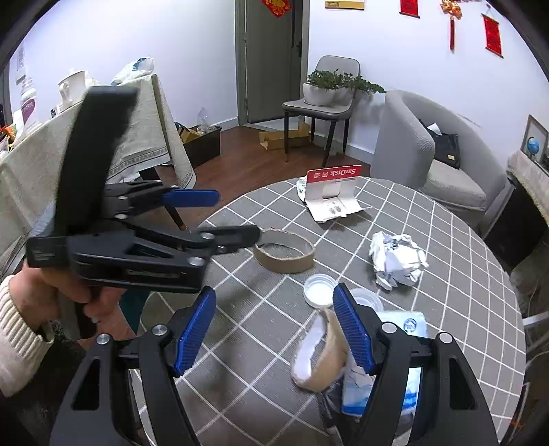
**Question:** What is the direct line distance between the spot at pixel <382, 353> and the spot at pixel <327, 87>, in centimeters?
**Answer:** 138.7 cm

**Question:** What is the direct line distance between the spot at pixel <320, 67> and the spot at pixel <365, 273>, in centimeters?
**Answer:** 166.5 cm

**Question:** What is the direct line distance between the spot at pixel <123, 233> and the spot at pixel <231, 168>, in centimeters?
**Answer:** 142.1 cm

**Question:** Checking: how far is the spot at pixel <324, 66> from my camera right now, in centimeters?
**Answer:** 119.3 cm

